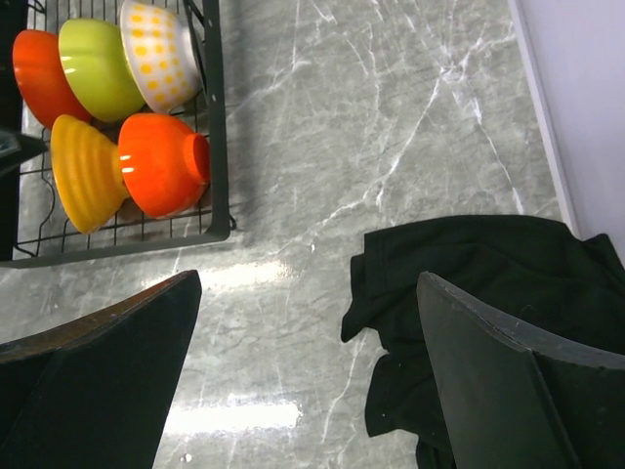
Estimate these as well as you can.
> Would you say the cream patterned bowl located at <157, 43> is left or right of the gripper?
Compared with the jaws, the cream patterned bowl located at <157, 43> is off to the left.
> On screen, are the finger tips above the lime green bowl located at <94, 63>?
No.
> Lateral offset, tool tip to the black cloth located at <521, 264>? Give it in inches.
The TCP must translate sideways to align with the black cloth located at <521, 264>, by 7.8 inches right.
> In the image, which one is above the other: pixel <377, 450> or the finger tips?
In the image, the finger tips are above pixel <377, 450>.
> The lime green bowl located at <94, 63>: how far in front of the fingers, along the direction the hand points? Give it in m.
The forward distance from the fingertips along the gripper's axis to the lime green bowl located at <94, 63> is 0.304 metres.
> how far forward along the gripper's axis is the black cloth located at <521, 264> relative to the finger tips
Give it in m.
The along-axis distance from the fingertips to the black cloth located at <521, 264> works out to 0.130 metres.
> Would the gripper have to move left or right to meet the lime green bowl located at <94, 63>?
With respect to the fingers, the lime green bowl located at <94, 63> is located on the left.
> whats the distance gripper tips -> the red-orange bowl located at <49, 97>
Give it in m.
Measured at the fingertips, my distance to the red-orange bowl located at <49, 97> is 0.423 metres.
